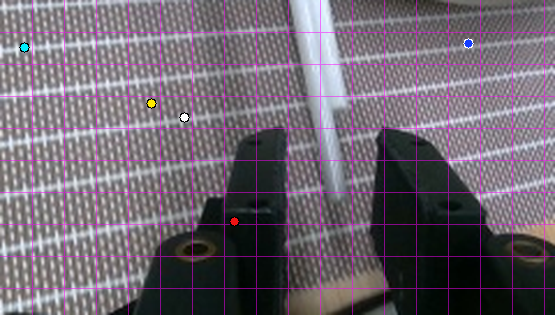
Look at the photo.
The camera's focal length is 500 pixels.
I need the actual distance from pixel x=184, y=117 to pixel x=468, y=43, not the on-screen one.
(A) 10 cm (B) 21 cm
A
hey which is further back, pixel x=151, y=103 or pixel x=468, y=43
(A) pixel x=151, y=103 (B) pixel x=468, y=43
B
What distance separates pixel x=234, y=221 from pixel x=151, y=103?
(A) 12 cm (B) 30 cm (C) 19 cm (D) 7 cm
D
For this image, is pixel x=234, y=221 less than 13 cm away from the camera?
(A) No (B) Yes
B
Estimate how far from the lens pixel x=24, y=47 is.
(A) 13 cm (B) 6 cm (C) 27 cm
A
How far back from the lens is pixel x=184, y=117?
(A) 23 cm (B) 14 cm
B
